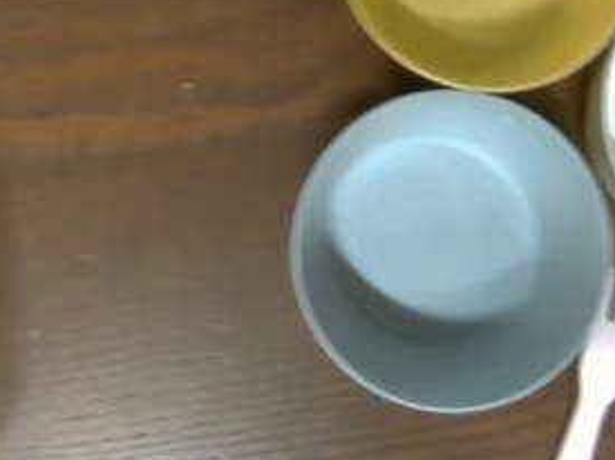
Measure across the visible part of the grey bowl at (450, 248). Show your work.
Actual span ≈ 12.2 cm
Opposite edges: (398, 402), (499, 100)
Span in the image = √((499 - 398)² + (402 - 100)²) = 318 px
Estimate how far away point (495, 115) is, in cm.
28.8
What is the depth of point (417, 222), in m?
0.32
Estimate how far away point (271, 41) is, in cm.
32.2
